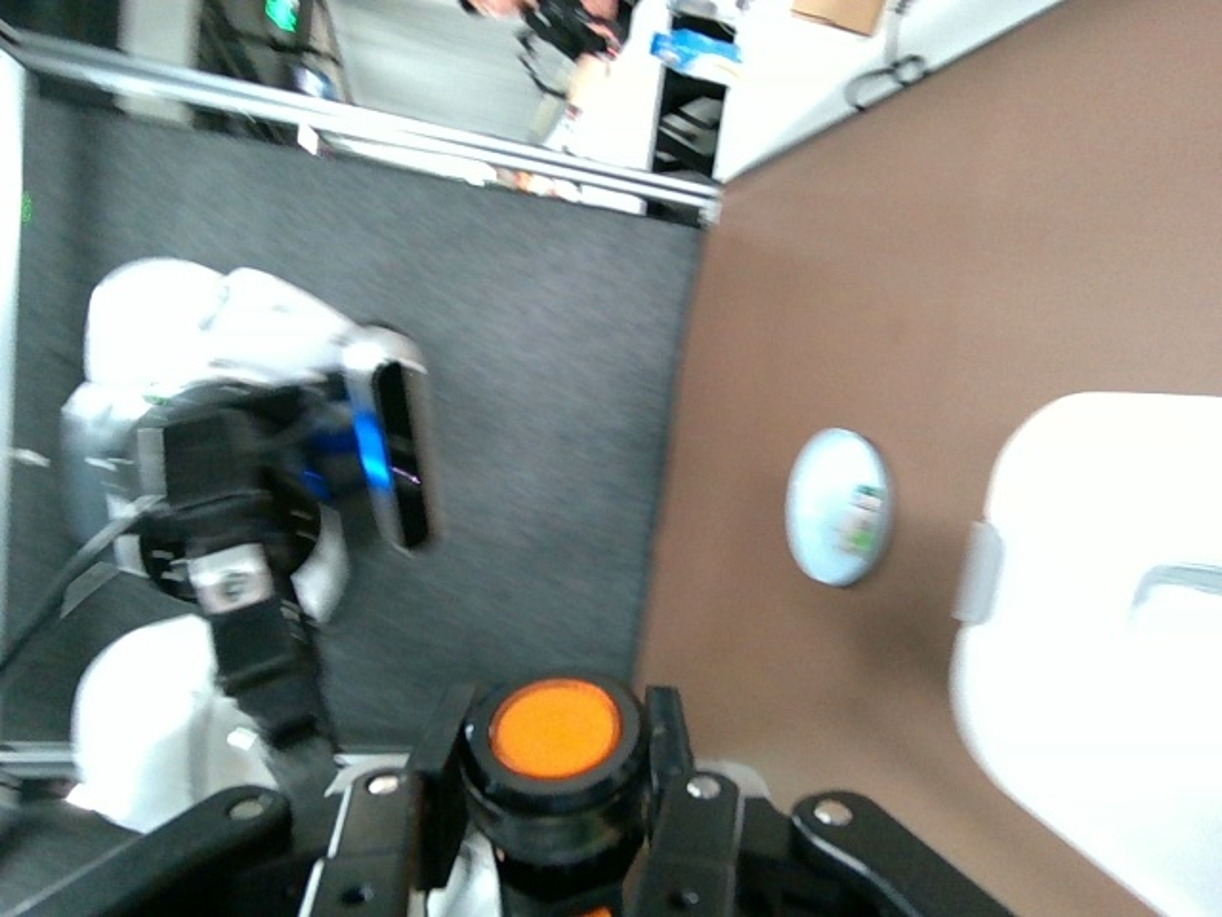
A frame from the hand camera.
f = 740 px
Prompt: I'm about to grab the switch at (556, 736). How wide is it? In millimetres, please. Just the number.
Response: 32

